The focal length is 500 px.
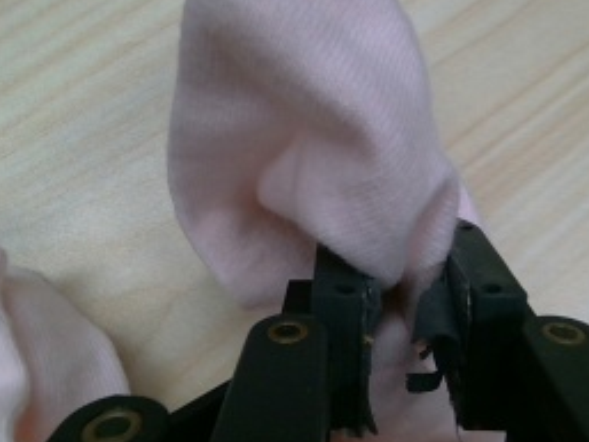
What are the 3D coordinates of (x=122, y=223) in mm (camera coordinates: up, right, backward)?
(-1, -40, -123)

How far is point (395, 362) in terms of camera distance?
92mm

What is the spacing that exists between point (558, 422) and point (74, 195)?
112 mm

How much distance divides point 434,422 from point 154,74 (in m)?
0.105

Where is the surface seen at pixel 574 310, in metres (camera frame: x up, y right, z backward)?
(-0.023, 0.072, -0.119)

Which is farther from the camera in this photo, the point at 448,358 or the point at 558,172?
the point at 558,172

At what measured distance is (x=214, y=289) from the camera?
0.392 ft

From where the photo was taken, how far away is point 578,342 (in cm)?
6.5

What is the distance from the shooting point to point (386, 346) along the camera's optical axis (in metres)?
0.090

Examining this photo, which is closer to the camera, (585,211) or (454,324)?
(454,324)

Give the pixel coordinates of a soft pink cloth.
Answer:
[310,138]

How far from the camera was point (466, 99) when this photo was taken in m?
0.130

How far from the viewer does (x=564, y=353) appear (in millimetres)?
63

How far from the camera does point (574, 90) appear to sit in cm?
13.1

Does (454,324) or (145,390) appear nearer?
(454,324)

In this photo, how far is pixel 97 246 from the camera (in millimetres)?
122
